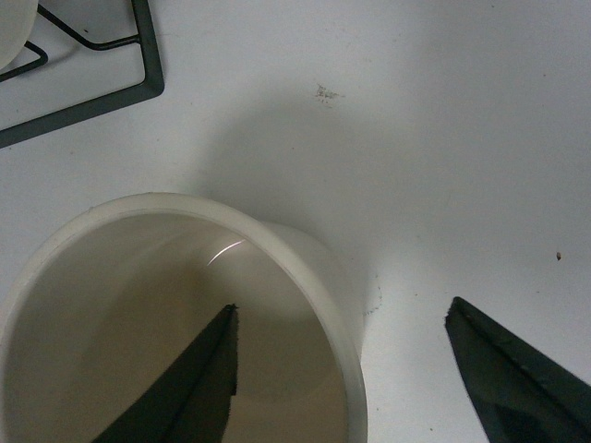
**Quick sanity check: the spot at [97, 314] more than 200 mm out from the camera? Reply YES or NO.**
NO

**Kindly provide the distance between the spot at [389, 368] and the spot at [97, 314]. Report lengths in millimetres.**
116

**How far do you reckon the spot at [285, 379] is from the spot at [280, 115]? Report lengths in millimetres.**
120

